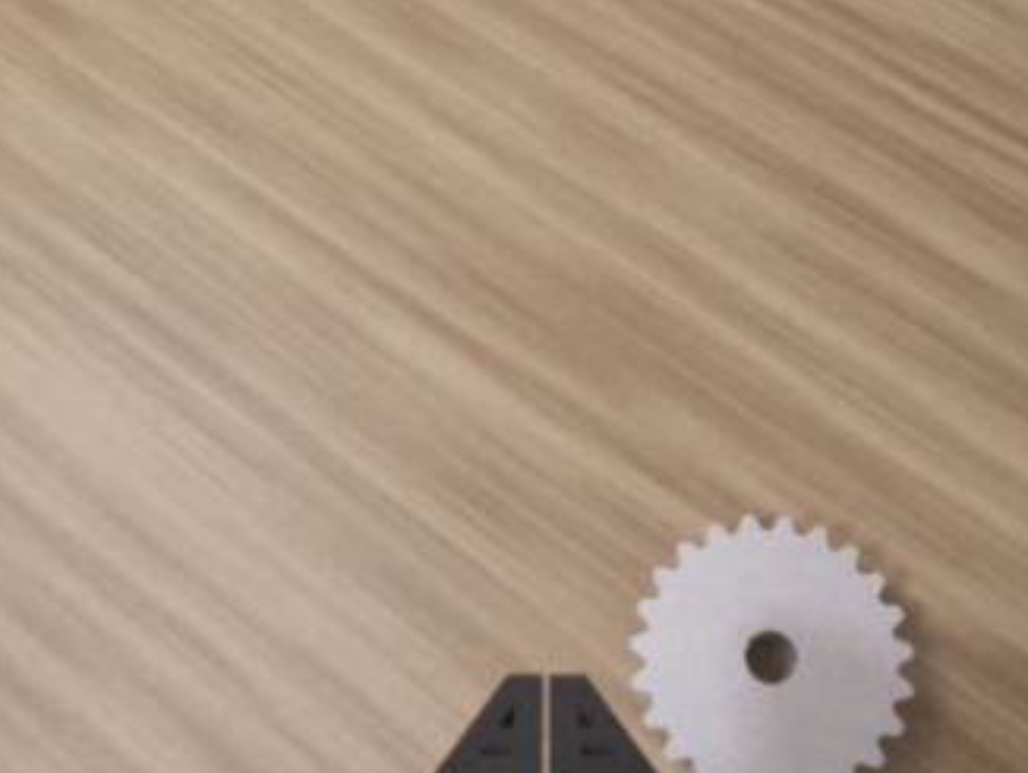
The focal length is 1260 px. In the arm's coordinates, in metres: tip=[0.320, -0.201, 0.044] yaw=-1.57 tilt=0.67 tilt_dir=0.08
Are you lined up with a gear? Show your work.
Gear: at (821, 660)
Where the gripper would land if it went straight down: (572, 706)
Gap right in the image ≈ 0.040 m
Gap up in the image ≈ 0.007 m
Image right, in the arm's axes = (cos(yaw), sin(yaw)) = (cos(-1.57), sin(-1.57)) = (0.001, -1.000)
Image up, in the arm's axes = (-sin(yaw), cos(yaw)) = (1.000, 0.001)
Move = gap right * image right + gap up * image up = 0.040 * (0.001, -1.000) + 0.007 * (1.000, 0.001) = (0.007, -0.040) m
Goal = tip + move = (0.320, -0.201) + (0.007, -0.040) = (0.327, -0.241) m
Distance to move = sqrt(0.007^2 + (-0.040)^2) = 0.041 m
Lined up (within 0.02 m)? 0.041 >= 0.02, so no
